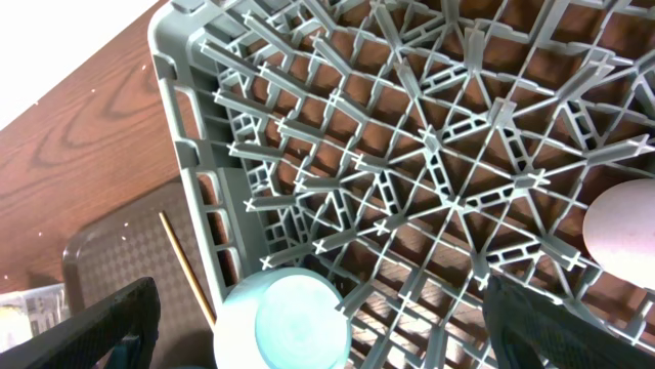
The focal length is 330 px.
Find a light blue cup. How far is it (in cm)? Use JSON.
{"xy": [282, 329], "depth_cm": 25.7}
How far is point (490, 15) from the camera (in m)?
0.29
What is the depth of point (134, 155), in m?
0.47
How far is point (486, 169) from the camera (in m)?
0.29
